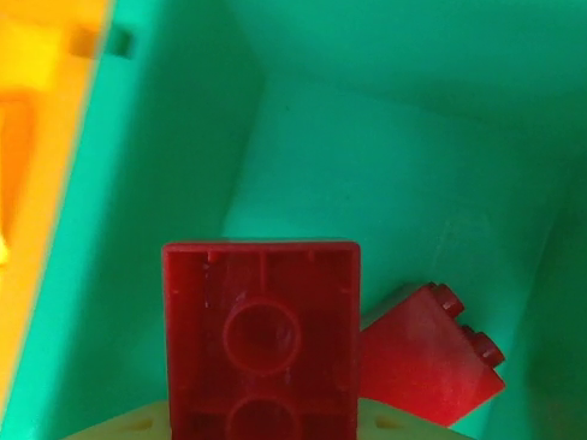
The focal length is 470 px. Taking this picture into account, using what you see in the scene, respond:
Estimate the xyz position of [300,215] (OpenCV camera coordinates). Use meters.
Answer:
(0.002, -0.001, 0.157)

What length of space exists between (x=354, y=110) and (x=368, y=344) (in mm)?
75

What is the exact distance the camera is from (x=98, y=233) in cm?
8.8

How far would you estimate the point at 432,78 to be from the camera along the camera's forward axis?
0.426 ft

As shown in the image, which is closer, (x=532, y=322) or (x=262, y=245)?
(x=262, y=245)

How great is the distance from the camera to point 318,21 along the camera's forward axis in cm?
11.5

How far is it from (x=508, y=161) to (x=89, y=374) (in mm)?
131

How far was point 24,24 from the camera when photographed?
0.180 m

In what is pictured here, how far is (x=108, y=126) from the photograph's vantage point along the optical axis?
8.8 centimetres

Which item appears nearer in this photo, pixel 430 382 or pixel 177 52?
pixel 177 52

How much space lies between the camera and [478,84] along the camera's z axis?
12.5 centimetres

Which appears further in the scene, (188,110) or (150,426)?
(188,110)

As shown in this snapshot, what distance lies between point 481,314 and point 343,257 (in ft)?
0.308

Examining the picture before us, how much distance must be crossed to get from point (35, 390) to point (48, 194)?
0.128 ft

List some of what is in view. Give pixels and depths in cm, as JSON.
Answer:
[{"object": "green container", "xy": [378, 101], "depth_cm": 15.5}]

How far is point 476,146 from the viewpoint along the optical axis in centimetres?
15.0

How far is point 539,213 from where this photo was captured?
147mm

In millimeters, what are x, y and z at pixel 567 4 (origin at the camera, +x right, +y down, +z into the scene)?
(47, -37, 86)
